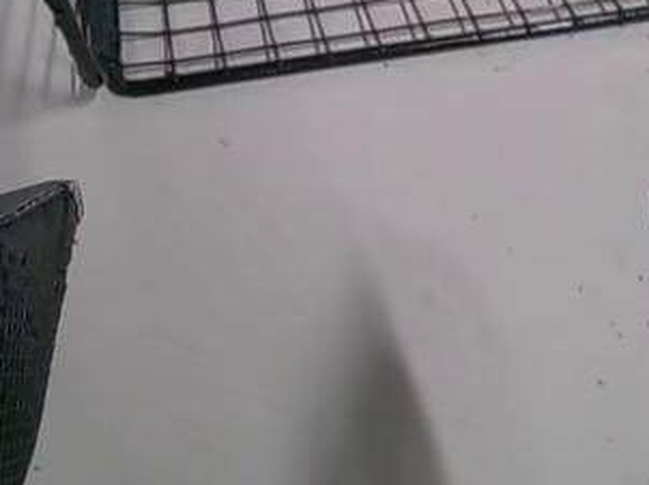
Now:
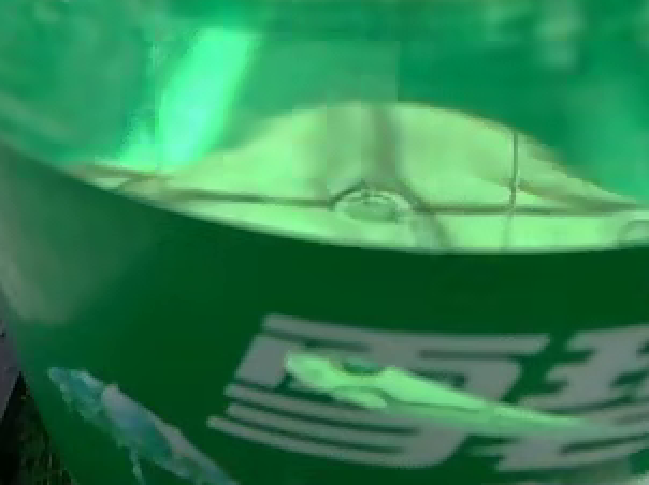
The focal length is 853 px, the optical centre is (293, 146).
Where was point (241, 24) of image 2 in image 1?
out of view
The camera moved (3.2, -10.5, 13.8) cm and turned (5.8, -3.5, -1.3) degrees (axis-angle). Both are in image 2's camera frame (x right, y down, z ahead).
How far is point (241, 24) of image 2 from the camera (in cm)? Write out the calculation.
Same point in image 1: out of view, so can't triangulate
Depth by eye ≈ 4.4 cm
